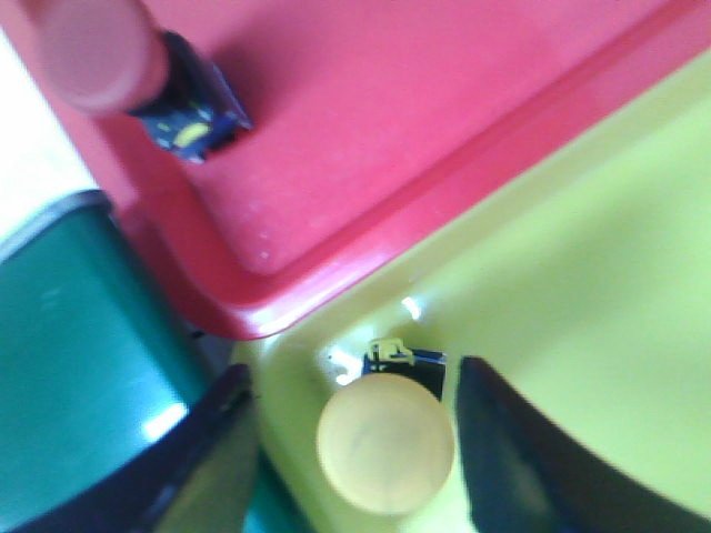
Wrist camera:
If I'm looking through this camera, how far away is the red button at (94,50), in cm? Return JSON. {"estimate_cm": 16.0}
Estimate the true distance between the red button at (94,50) and the red tray at (444,122). Answer in cm. Return JSON. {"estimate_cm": 12.6}
How wide does the yellow button at (384,442) measure, in cm? Return JSON. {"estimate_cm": 3.8}
